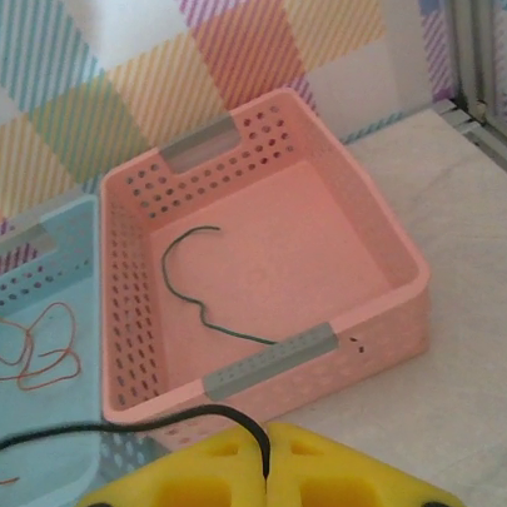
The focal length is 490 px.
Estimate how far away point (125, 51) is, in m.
0.45
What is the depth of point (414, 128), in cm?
50.4
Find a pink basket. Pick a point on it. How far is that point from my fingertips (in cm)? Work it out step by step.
Where the fingertips would meet: pixel (266, 450), depth ≈ 9.3 cm
Pink basket: pixel (312, 268), depth ≈ 41.6 cm
Ahead = object depth - fingertip depth = 41.6 - 9.3 = 32.3 cm
Right of the fingertips ≈ 4.4 cm
Down from the fingertips ≈ -3.2 cm
Distance = √(ahead² + right² + down²) = √(32.3² + 4.4² + (-3.2)²) = 32.8 cm
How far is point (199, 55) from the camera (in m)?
0.46
